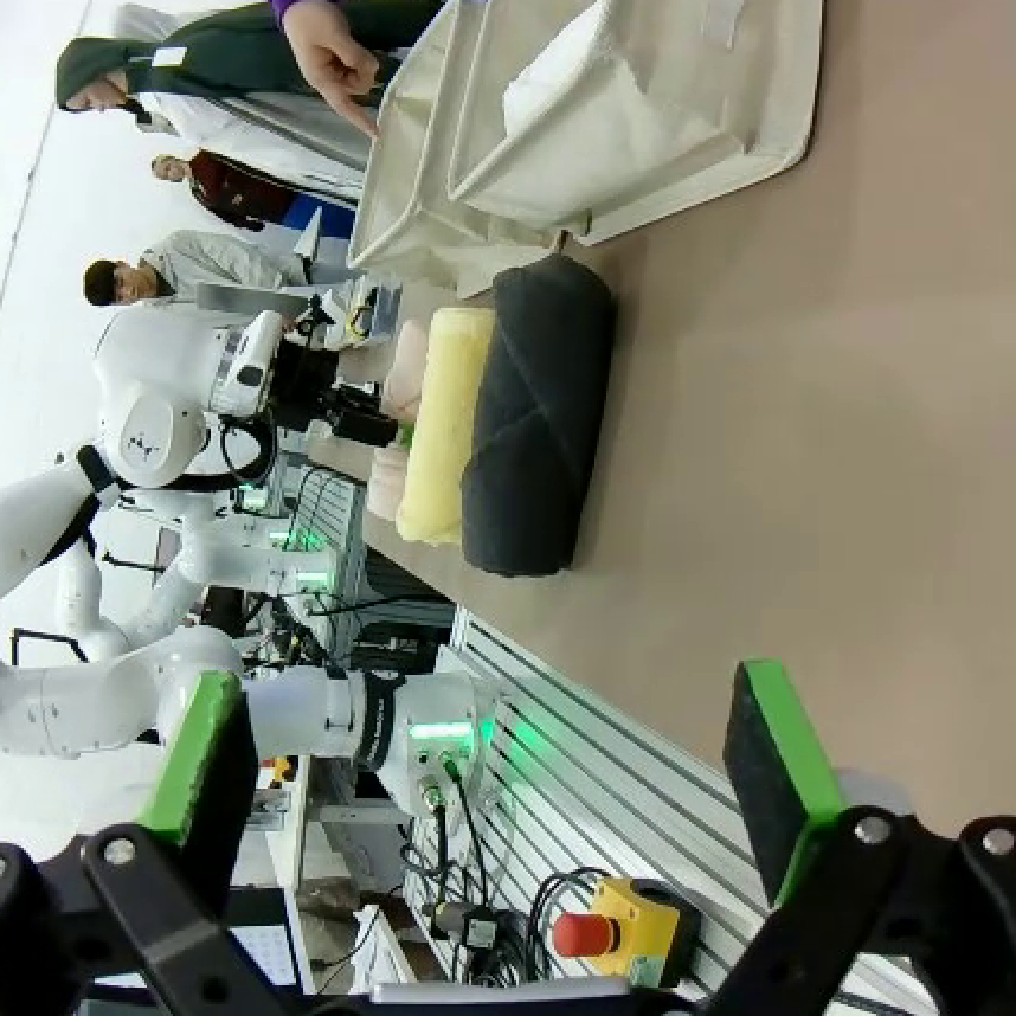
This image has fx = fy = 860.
The dark grey towel has a width of 8.5 centimetres.
The dark grey towel appears at a camera distance of 56.3 centimetres.
Taking its longest dimension, the dark grey towel measures about 21.5 centimetres.
